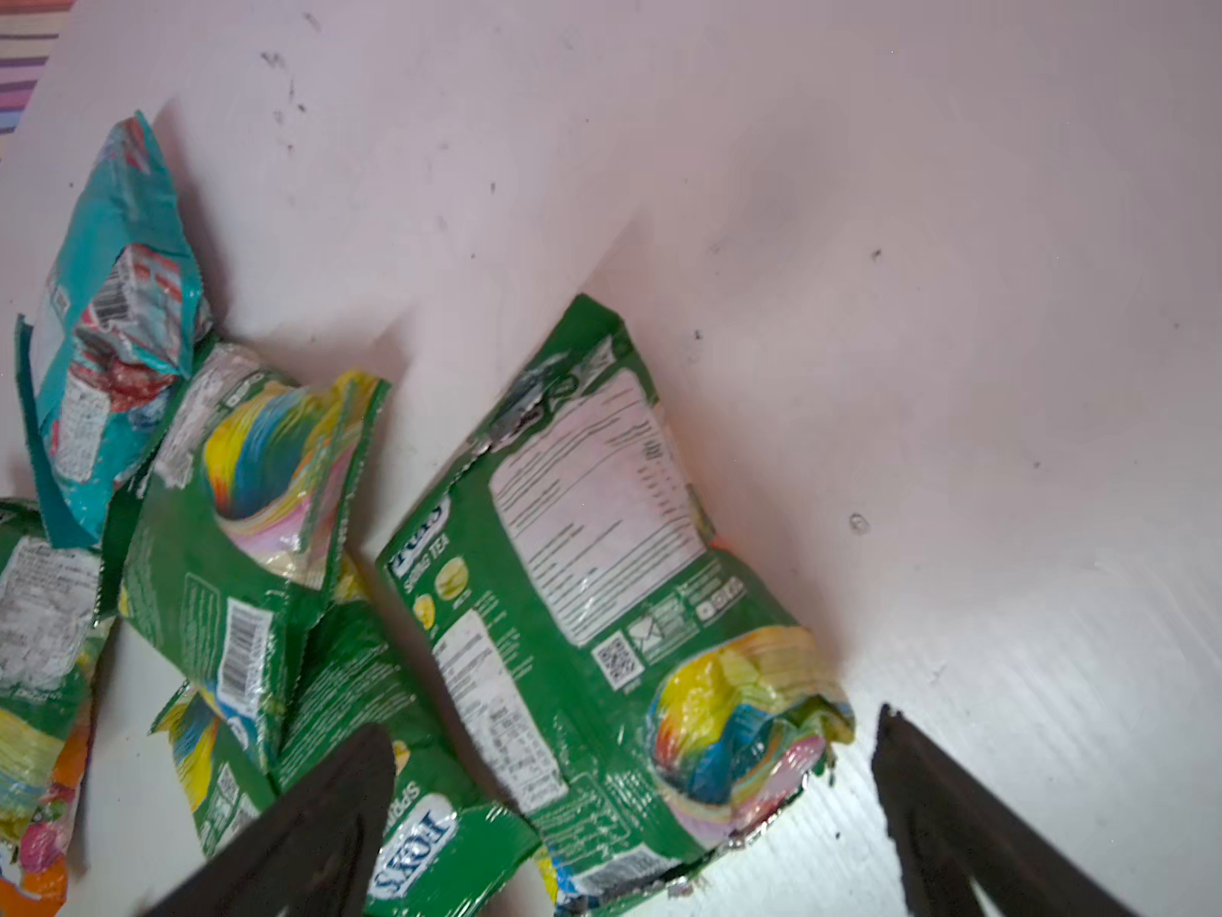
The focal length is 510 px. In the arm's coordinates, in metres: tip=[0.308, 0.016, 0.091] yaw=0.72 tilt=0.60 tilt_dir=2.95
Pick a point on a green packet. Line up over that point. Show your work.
Green packet: pixel (651, 704)
Going straight down, the gripper lands at: (683, 662)
Error right in the picture ≈ -0.008 m
Error up in the picture ≈ -0.013 m
Picture right, in the arm's axes = (cos(yaw), sin(yaw)) = (cos(0.72), sin(0.72)) = (0.752, 0.659)
Picture up, in the arm's axes = (-sin(yaw), cos(yaw)) = (-0.659, 0.752)
Move = error right * picture right + error up * picture up = -0.008 * (0.752, 0.659) + (-0.013) * (-0.659, 0.752) = (0.003, -0.015) m
New position = tip + move = (0.308, 0.016) + (0.003, -0.015) = (0.311, 0.001) m
Length of the move = sqrt(0.003^2 + (-0.015)^2) = 0.015 m
Lined up before the move (within 0.02 m)? 0.015 < 0.02, so yes
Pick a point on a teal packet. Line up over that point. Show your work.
Teal packet: pixel (101, 358)
Going straight down, the gripper lands at: (683, 662)
Error right in the picture ≈ -0.251 m
Error up in the picture ≈ 0.091 m
Picture right, in the arm's axes = (cos(yaw), sin(yaw)) = (cos(0.72), sin(0.72)) = (0.752, 0.659)
Picture up, in the arm's axes = (-sin(yaw), cos(yaw)) = (-0.659, 0.752)
Move = error right * picture right + error up * picture up = -0.251 * (0.752, 0.659) + 0.091 * (-0.659, 0.752) = (-0.249, -0.097) m
New position = tip + move = (0.308, 0.016) + (-0.249, -0.097) = (0.059, -0.081) m
Length of the move = sqrt((-0.249)^2 + (-0.097)^2) = 0.267 m
Lined up before the move (within 0.02 m)? 0.267 >= 0.02, so no
